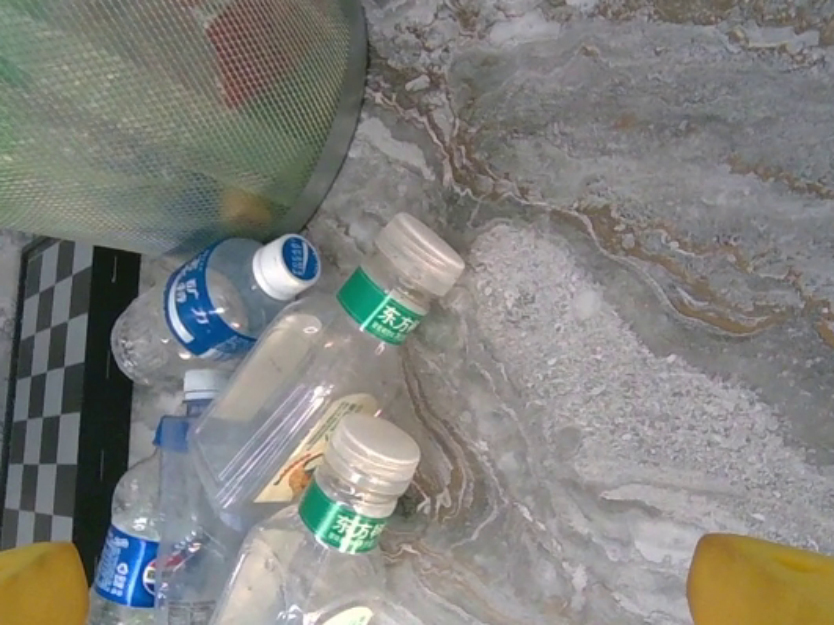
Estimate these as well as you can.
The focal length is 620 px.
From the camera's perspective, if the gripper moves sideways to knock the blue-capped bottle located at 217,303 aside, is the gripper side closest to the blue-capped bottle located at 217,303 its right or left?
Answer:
Left
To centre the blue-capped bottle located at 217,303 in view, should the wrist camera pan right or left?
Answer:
Left
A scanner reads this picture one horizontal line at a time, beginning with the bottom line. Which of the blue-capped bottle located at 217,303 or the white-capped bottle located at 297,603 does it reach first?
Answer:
The white-capped bottle
